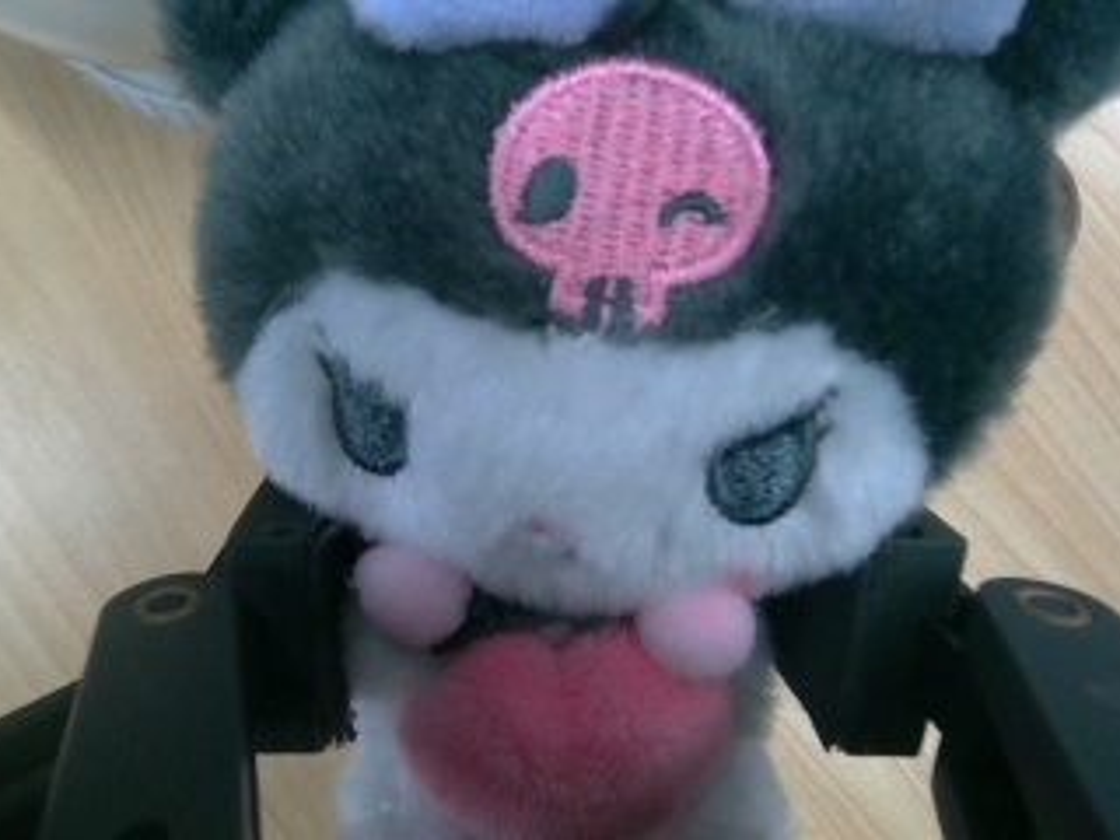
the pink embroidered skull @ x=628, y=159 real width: 1.9 cm
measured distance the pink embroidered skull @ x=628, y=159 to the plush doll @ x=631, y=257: 0.7 cm
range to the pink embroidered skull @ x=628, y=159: 5.8 cm
